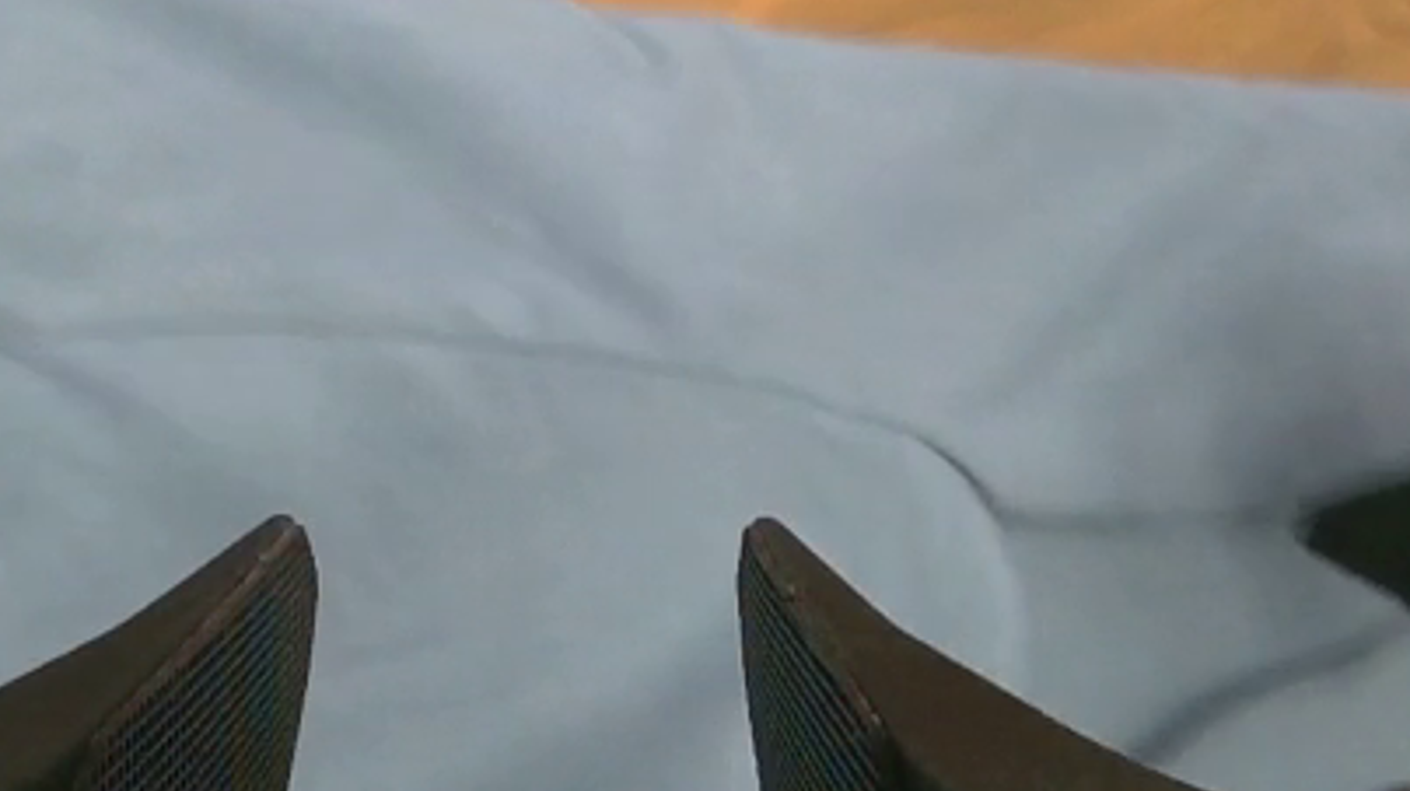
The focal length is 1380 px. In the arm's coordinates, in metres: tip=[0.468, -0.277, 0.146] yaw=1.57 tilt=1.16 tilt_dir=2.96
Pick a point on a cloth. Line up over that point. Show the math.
Cloth: pixel (26, 246)
Where the gripper would land: (311, 626)
Gap right in the image ~ -0.057 m
Gap up in the image ~ 0.066 m
Image right, in the arm's axes = (cos(yaw), sin(yaw)) = (cos(1.57), sin(1.57)) = (0.001, 1.000)
Image up, in the arm's axes = (-sin(yaw), cos(yaw)) = (-1.000, 0.001)
Move = gap right * image right + gap up * image up = -0.057 * (0.001, 1.000) + 0.066 * (-1.000, 0.001) = (-0.066, -0.057) m
Target = tip + move = (0.468, -0.277) + (-0.066, -0.057) = (0.402, -0.334) m
Length of the move = sqrt((-0.066)**2 + (-0.057)**2) = 0.087 m
Lined up before moving (within 0.02 m)? 0.087 >= 0.02, so no
